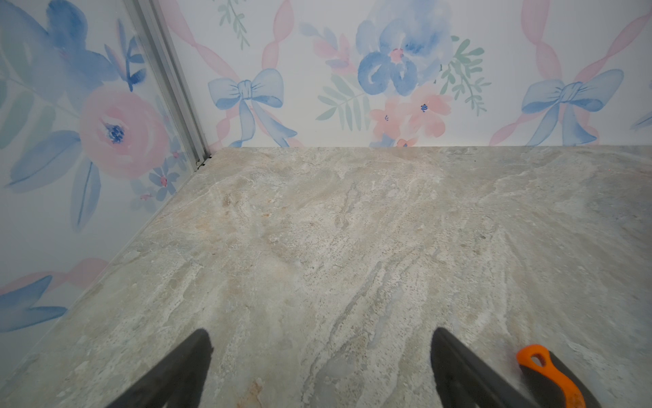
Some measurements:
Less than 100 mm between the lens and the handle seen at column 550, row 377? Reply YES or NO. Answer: NO
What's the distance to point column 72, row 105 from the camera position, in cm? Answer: About 27.4 cm from the camera.
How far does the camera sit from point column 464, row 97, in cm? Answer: It's roughly 41.1 cm from the lens.
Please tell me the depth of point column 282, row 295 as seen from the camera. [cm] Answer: That's 21.8 cm.
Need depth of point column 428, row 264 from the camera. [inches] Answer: It's roughly 9.3 in from the lens.
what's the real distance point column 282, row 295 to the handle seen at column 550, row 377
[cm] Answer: It comes to 19.7 cm.
